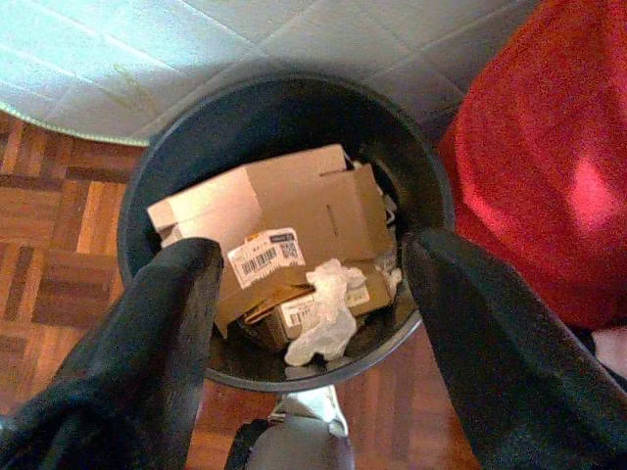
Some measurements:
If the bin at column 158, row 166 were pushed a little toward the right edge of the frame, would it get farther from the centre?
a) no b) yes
a) no

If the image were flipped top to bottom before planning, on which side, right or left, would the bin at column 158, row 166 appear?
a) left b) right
a) left

